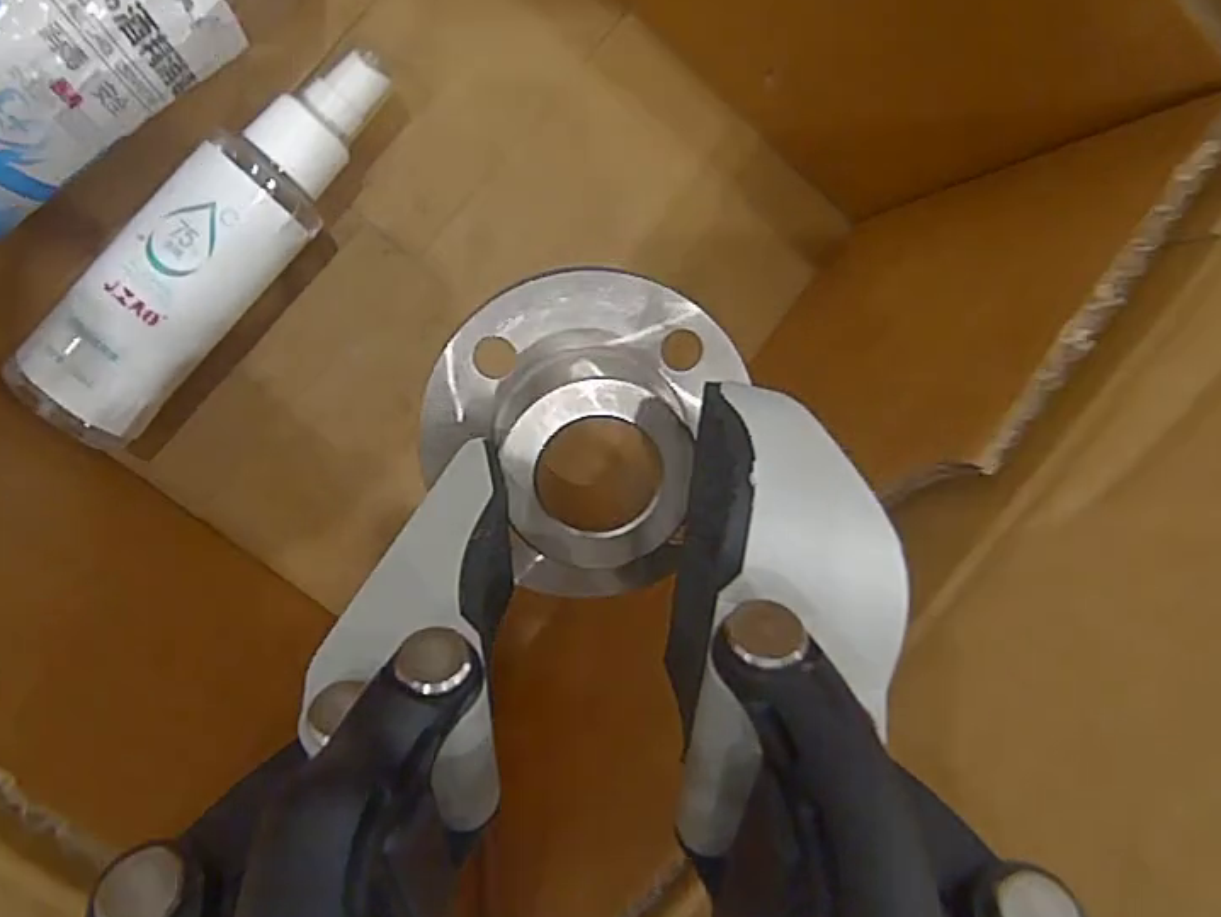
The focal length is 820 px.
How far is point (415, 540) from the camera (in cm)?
10.7
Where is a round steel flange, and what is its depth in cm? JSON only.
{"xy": [565, 349], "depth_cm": 12.2}
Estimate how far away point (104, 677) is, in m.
0.159
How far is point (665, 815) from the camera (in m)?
0.151
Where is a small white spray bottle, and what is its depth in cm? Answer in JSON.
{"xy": [233, 211], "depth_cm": 22.9}
